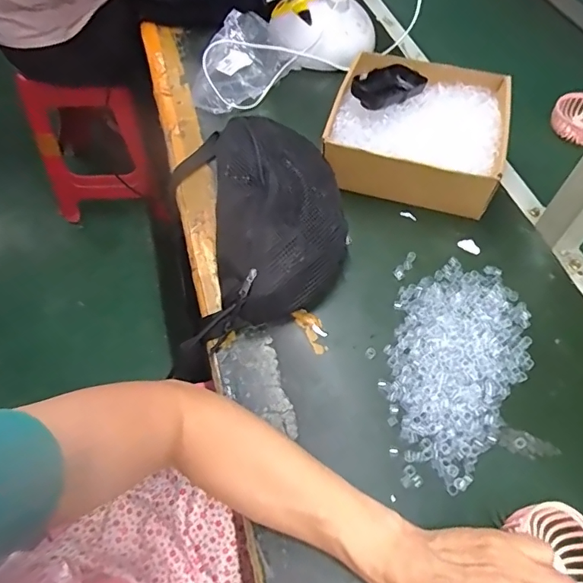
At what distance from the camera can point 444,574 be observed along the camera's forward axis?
31.6cm

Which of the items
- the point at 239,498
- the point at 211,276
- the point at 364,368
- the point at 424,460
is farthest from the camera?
the point at 211,276

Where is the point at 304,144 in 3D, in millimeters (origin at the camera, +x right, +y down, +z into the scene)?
(15, -178, 572)

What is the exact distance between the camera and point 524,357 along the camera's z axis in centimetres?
46.6

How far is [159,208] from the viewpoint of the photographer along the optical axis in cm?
138.9

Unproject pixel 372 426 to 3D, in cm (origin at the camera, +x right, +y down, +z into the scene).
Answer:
(7.4, 12.3, 43.0)

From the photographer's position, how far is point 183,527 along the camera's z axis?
43.9 cm

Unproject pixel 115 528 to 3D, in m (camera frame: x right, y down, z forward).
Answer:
(-0.175, 0.235, 0.467)

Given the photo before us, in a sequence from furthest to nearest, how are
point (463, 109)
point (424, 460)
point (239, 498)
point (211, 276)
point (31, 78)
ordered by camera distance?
1. point (31, 78)
2. point (463, 109)
3. point (211, 276)
4. point (424, 460)
5. point (239, 498)

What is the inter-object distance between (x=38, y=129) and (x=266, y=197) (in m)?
0.997

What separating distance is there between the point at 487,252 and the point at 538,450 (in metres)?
0.224

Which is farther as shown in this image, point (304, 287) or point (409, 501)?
point (304, 287)

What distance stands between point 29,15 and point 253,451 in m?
1.029

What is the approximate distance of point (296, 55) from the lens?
27.63 inches

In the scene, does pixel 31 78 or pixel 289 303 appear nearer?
pixel 289 303

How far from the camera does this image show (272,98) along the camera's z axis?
69.6 centimetres

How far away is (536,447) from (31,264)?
1.425 metres

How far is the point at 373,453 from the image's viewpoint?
1.369 ft

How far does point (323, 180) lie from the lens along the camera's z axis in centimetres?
53.3

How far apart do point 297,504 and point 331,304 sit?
21.4cm

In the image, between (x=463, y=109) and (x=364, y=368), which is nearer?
(x=364, y=368)

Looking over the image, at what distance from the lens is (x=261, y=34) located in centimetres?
72.4

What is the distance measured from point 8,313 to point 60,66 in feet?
2.154
